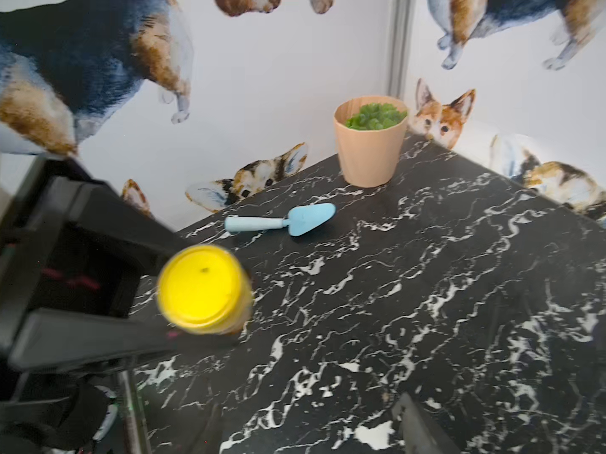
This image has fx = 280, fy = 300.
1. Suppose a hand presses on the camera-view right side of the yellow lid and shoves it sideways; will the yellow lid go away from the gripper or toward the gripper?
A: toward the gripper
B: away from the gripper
B: away from the gripper
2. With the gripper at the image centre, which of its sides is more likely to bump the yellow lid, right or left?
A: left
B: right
A: left
